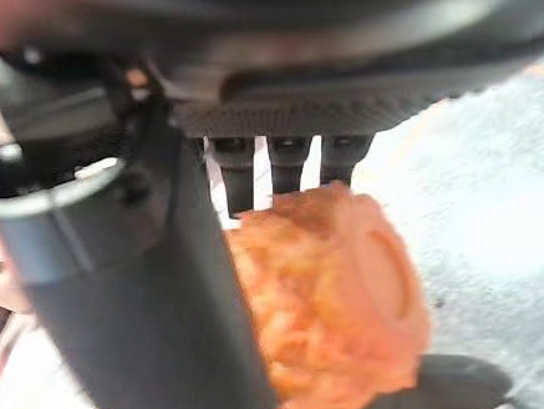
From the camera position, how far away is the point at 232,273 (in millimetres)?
69

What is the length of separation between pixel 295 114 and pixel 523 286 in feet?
0.43

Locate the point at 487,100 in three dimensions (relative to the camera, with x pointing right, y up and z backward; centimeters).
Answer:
(14.8, 7.1, -27.9)

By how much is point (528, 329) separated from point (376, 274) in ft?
0.24

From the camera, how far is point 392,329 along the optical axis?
0.324 ft

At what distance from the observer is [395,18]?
0.151ft

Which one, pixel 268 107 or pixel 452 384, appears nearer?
pixel 268 107

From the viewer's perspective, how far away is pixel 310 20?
0.04 m

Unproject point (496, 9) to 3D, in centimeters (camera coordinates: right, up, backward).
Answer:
(2.6, 2.2, -4.7)

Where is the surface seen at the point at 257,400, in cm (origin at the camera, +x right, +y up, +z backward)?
(-0.3, -3.9, -7.2)

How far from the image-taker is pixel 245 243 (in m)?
0.11

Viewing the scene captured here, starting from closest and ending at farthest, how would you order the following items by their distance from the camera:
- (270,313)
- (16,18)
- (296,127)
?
1. (16,18)
2. (296,127)
3. (270,313)

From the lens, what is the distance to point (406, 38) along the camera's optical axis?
0.05 metres

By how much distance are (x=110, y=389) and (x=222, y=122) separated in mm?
47

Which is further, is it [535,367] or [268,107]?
[535,367]

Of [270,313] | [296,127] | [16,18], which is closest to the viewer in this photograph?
[16,18]

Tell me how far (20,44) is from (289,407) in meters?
0.09

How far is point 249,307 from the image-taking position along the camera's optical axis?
77 millimetres

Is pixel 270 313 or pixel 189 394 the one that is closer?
pixel 189 394

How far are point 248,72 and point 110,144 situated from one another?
22 millimetres

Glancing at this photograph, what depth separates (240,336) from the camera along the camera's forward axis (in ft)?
0.22

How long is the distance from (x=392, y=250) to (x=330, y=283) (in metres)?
0.03

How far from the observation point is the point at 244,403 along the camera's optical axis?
69 mm
